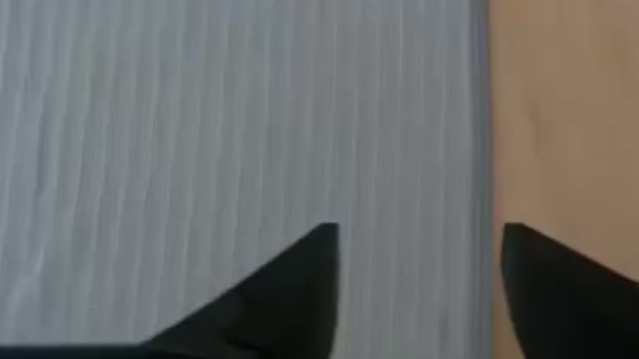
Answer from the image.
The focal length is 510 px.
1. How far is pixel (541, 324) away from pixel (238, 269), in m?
That's roughly 0.107 m.
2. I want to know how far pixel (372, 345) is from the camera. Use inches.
Maybe 6.5 in.
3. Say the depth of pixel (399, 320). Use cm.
Its depth is about 16.4 cm.
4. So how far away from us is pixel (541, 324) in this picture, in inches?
Close to 3.2 in.
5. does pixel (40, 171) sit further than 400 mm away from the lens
No
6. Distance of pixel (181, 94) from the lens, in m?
Estimated at 0.175 m.
